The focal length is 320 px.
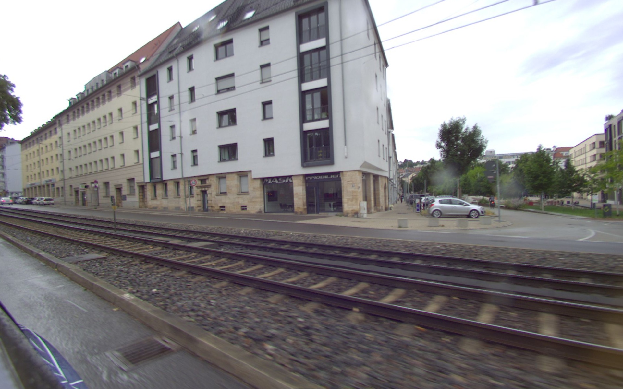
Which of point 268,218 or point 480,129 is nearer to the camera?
point 268,218

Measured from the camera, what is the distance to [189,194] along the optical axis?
33.6 m

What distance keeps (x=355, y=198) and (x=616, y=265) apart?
55.5ft

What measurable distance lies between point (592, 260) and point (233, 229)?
13.3m

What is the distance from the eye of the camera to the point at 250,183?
28499 millimetres

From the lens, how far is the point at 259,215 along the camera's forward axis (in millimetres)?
27107

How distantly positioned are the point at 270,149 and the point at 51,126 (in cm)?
6957

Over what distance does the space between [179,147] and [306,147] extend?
15375mm

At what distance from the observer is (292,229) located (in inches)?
625

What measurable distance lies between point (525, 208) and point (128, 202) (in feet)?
154

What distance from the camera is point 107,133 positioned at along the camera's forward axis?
45192mm

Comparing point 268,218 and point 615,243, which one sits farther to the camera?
point 268,218

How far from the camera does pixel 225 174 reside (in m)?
29.9

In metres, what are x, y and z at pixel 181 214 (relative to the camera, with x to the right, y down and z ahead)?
(-11.82, 1.90, 30.52)

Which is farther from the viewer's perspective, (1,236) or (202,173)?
(202,173)

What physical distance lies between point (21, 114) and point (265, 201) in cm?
3622

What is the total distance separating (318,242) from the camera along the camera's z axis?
37.2 feet

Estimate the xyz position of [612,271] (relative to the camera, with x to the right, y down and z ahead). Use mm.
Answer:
(6318, 1563, 6689)

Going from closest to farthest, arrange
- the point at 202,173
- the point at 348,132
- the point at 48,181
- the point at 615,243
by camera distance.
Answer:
the point at 615,243 < the point at 348,132 < the point at 202,173 < the point at 48,181

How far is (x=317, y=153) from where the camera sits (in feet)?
83.3

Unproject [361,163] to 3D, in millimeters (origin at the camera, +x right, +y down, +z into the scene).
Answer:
(3995, -2112, 23448)

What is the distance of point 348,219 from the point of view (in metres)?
22.5

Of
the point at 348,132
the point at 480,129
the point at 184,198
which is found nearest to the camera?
the point at 348,132
